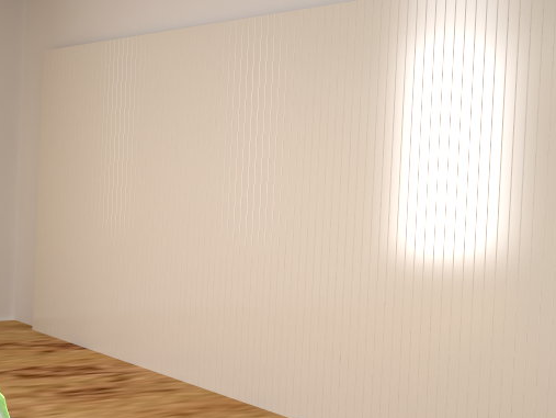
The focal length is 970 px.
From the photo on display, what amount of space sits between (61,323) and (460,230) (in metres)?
3.36

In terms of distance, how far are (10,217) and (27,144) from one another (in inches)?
22.3

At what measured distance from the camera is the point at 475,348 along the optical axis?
383 cm

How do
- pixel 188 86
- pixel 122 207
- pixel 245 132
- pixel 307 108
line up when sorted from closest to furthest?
pixel 307 108
pixel 245 132
pixel 188 86
pixel 122 207

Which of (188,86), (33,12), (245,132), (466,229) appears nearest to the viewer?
(466,229)

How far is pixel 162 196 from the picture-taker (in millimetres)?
5495

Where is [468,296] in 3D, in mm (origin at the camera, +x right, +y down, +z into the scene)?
(746, 343, 3857)

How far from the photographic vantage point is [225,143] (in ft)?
16.6

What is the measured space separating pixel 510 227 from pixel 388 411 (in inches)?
39.4

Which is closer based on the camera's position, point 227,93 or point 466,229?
point 466,229

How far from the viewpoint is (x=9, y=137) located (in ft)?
23.0

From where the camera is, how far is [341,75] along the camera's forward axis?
441cm

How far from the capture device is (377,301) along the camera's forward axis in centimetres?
423

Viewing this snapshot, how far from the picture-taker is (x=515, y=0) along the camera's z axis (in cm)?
370

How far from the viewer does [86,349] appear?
6.09 metres

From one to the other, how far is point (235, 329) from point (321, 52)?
149 centimetres

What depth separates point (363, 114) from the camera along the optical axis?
169 inches

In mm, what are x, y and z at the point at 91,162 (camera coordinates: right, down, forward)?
(-1188, -294, 6117)

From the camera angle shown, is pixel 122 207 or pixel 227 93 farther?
pixel 122 207

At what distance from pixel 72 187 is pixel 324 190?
239cm

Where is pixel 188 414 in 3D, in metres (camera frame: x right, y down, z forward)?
(-0.43, 0.98, 4.61)

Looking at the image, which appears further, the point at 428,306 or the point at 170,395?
the point at 170,395

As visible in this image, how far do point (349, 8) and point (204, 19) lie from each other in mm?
1209
